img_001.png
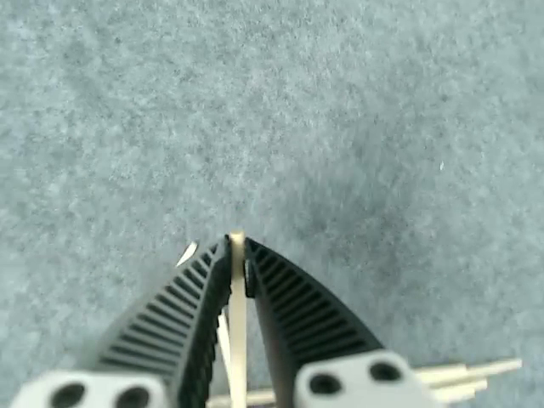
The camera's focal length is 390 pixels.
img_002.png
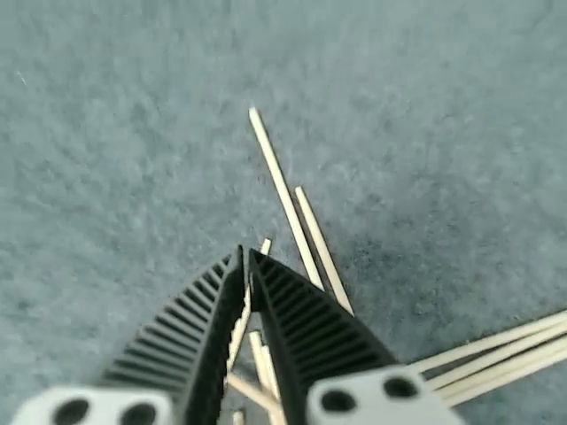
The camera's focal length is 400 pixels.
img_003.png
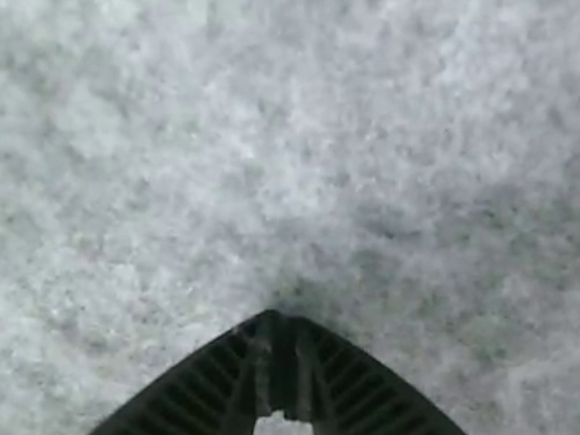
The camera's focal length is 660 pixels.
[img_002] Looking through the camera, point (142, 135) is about 247 millimetres away.
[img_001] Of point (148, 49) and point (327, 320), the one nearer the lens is point (327, 320).
